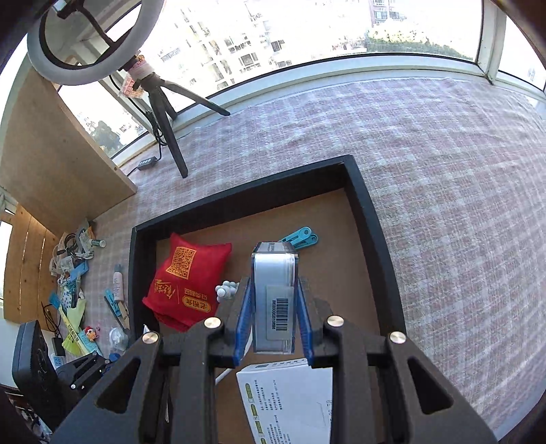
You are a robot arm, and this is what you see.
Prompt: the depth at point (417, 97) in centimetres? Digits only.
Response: 25.6

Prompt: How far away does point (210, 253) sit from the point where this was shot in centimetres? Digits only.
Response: 22.6

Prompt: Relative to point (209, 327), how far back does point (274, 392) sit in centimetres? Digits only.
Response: 7.8

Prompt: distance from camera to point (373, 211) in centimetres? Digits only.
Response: 17.6

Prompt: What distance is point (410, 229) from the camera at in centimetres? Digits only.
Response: 20.2

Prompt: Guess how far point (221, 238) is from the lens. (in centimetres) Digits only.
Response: 26.8

